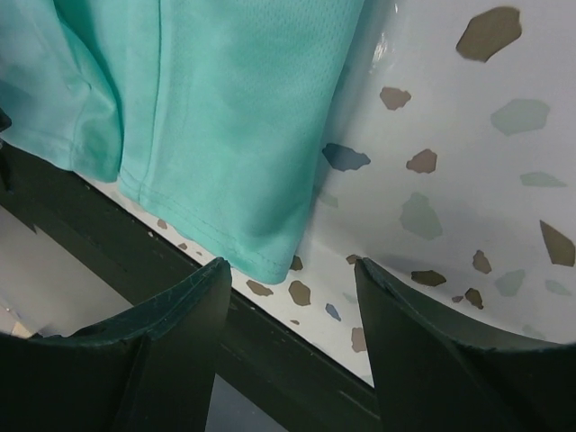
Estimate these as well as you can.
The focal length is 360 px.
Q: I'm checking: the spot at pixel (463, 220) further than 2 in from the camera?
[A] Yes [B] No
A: [A] Yes
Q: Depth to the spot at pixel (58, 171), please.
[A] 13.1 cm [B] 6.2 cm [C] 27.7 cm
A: [C] 27.7 cm
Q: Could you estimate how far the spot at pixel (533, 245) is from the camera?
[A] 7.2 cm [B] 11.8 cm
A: [B] 11.8 cm
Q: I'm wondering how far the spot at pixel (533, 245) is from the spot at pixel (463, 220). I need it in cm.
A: 2.3 cm.
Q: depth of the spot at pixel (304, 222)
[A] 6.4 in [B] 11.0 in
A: [A] 6.4 in
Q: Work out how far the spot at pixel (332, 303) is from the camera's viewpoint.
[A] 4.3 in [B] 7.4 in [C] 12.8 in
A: [B] 7.4 in
